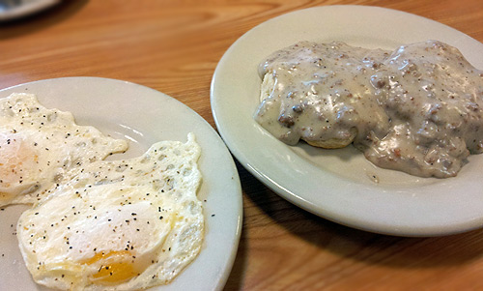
The distance from the camera to the fried egg at [118, 222] is 26.8 centimetres.
Given the spot at [383, 214] and the spot at [365, 172], the farther one from the lens is the spot at [365, 172].
The 3D distance between the fried egg at [118, 222] and the spot at [365, 172] comes to 17.1 centimetres.
From the viewpoint of this photo, the bright yellow yolk at [113, 267] is 25.5 centimetres away.
The camera depth at the spot at [356, 216] is 27.0 centimetres.
The spot at [98, 214] has a depth from the camera of 27.4 centimetres.
